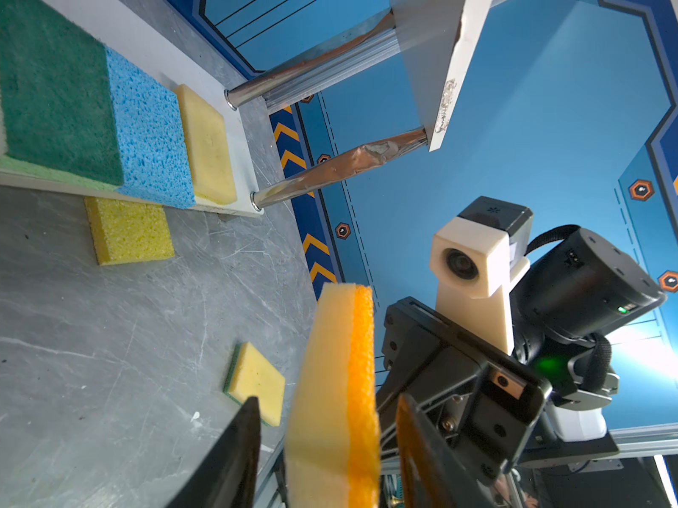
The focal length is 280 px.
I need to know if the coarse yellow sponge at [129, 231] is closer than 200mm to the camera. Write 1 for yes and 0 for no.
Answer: 0
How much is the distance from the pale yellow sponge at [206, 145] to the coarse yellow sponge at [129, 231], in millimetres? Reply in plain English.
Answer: About 120mm, straight-line.
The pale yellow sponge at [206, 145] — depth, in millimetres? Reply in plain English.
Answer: About 324mm.
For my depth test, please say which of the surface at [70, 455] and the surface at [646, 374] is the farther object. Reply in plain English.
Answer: That would be the surface at [646, 374].
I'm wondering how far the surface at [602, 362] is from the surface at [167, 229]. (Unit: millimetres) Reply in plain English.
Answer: Just about 429mm.
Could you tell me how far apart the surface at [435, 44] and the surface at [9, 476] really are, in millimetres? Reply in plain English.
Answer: Just about 403mm.
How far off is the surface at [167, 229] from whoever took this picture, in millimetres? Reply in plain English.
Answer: Somewhere near 328mm.
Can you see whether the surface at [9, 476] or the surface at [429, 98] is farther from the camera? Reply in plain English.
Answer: It's the surface at [429, 98].
